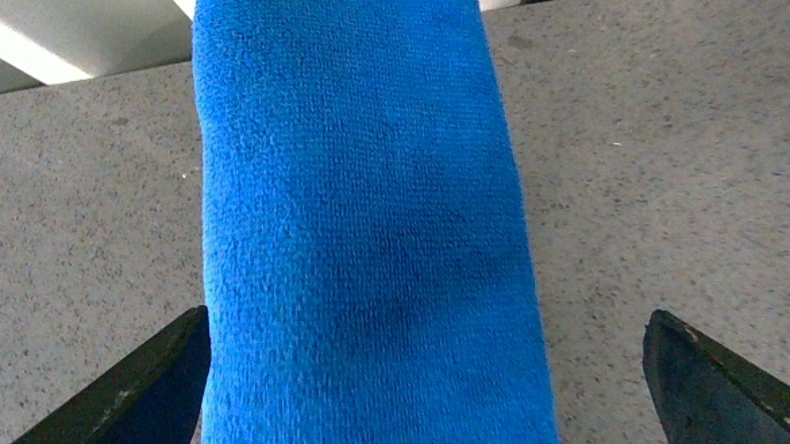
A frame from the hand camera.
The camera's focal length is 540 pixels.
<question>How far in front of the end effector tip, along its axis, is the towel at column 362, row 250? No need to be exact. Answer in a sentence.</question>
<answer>Moving straight along its axis, the tool tip reaches the level of the towel after 2 in.</answer>
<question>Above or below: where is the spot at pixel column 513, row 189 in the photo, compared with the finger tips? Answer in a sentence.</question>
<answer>The spot at pixel column 513, row 189 appears above the finger tips in the photo.</answer>
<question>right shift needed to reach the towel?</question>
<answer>no</answer>
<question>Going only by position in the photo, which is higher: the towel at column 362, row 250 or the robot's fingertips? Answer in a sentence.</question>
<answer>The towel at column 362, row 250 is higher in the photo.</answer>
